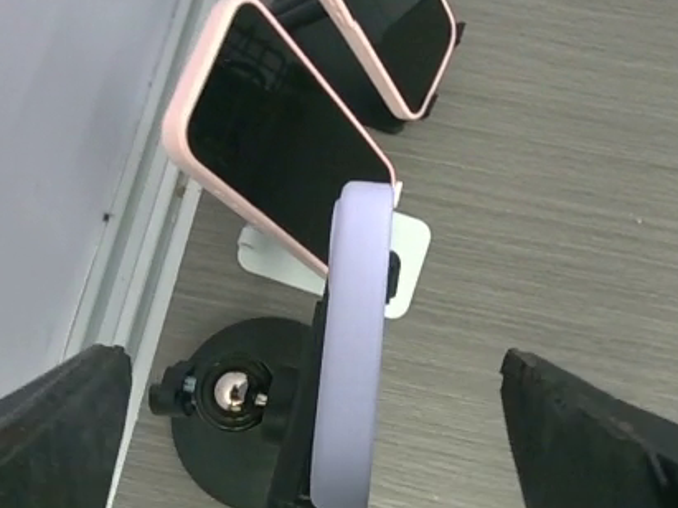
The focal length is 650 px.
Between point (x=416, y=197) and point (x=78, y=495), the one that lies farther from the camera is point (x=416, y=197).
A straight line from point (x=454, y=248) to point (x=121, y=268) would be 21.3 centimeters long.
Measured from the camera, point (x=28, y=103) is 33.0 centimeters away.
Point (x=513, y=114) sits 44.0 centimeters from the camera.
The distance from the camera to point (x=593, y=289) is 40.5 centimeters.
